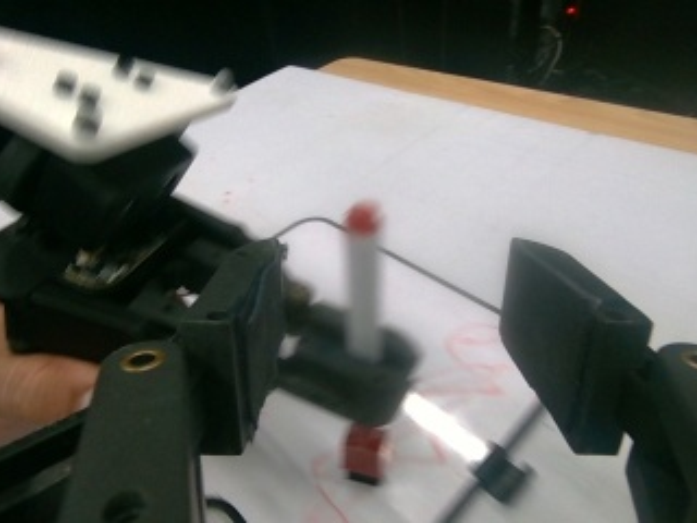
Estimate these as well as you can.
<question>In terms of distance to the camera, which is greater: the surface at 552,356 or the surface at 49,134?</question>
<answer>the surface at 49,134</answer>
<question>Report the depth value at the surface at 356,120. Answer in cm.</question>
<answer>46.6 centimetres</answer>
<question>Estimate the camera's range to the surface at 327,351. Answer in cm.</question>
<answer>15.5 centimetres</answer>
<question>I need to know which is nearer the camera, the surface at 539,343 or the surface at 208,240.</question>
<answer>the surface at 539,343</answer>
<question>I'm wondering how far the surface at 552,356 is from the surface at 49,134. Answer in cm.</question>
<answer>12.2 centimetres</answer>
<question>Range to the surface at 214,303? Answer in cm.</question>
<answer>7.5 centimetres</answer>
